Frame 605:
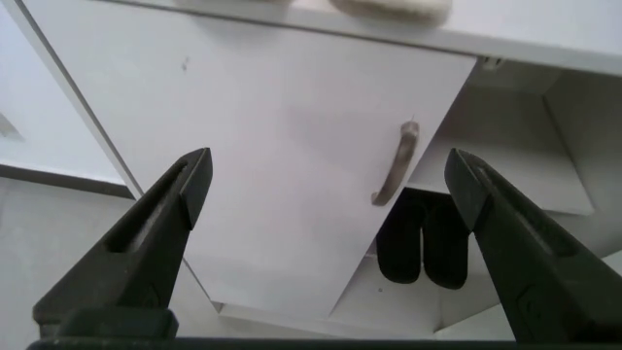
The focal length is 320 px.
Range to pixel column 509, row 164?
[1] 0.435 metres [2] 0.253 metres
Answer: 1
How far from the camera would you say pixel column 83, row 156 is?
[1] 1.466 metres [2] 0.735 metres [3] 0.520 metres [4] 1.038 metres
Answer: 2
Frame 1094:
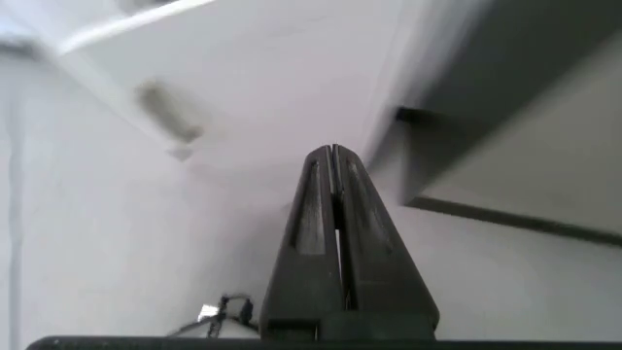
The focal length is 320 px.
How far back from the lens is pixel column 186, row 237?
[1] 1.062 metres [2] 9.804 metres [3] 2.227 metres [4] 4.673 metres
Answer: 1
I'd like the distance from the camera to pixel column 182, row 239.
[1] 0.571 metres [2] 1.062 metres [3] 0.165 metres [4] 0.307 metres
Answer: 2
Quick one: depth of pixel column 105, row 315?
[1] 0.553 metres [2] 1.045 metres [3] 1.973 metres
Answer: 2
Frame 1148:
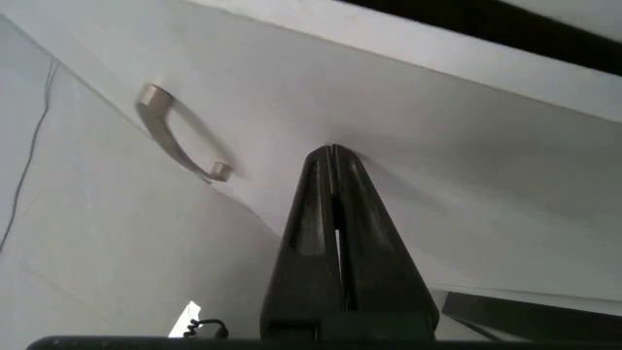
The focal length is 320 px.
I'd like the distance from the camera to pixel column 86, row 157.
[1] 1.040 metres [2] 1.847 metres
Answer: 1
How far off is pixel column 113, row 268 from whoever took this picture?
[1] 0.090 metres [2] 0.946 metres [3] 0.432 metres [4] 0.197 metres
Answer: 2
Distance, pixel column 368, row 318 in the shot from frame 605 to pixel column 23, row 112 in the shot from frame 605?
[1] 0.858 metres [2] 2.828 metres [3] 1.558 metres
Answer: 1
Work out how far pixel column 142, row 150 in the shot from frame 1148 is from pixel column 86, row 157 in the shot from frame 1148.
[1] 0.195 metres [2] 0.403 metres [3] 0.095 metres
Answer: 1
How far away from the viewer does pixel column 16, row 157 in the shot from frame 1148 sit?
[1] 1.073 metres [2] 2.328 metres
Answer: 1
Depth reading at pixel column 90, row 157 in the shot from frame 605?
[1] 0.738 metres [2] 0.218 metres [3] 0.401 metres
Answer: 1
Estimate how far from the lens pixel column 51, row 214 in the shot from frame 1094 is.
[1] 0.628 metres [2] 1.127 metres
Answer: 2
